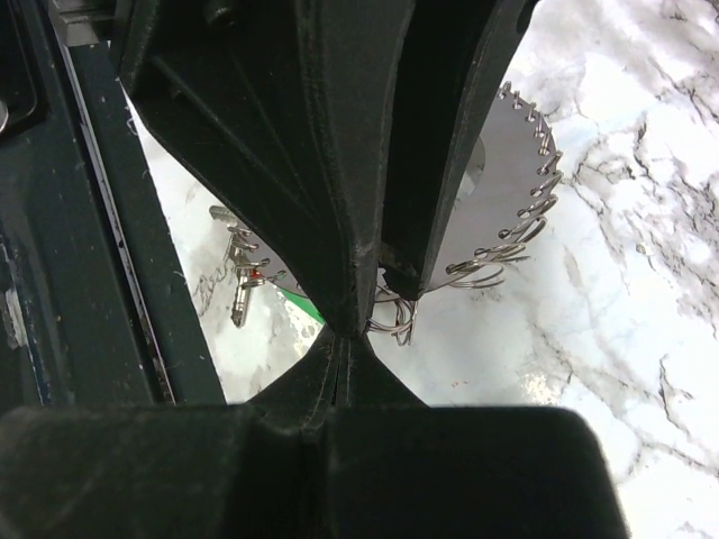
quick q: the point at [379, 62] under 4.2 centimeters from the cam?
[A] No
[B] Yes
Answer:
[A]
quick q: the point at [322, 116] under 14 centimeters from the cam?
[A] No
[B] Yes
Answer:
[B]
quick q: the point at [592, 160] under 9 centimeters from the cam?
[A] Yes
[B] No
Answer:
[B]
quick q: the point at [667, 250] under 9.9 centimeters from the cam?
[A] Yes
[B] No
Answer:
[B]
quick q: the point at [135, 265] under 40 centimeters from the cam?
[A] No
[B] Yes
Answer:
[B]
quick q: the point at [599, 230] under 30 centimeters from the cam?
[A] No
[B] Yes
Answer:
[B]
